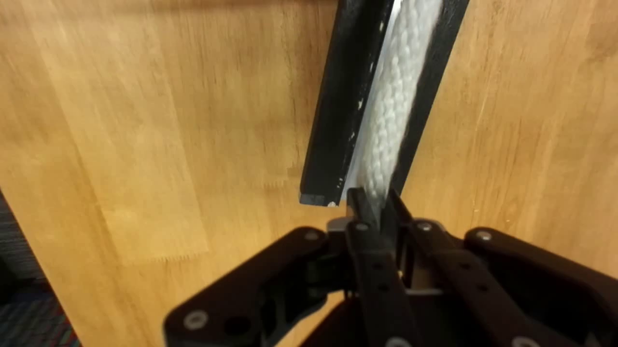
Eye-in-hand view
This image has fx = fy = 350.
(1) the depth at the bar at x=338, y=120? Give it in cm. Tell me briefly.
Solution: The camera is separated from the bar at x=338, y=120 by 21.3 cm.
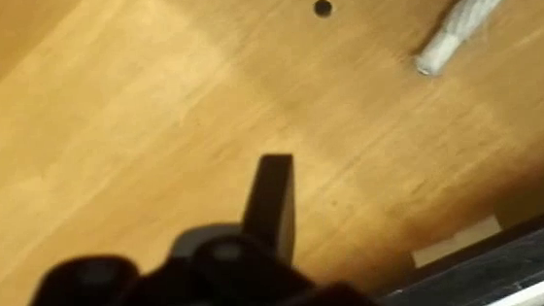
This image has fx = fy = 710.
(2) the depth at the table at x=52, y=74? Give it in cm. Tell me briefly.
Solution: The camera is separated from the table at x=52, y=74 by 38.8 cm.
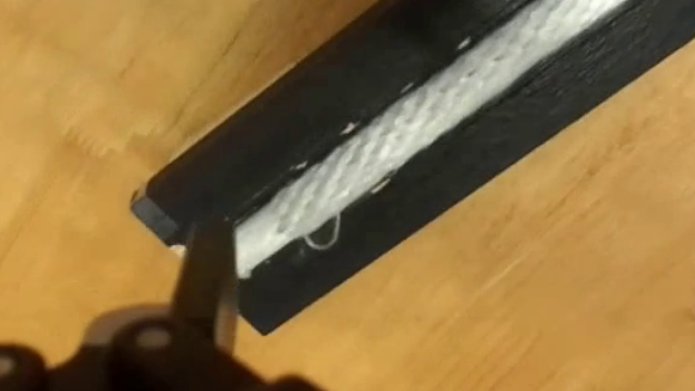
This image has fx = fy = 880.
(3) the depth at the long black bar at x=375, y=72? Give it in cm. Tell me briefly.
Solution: The camera is separated from the long black bar at x=375, y=72 by 26.7 cm.
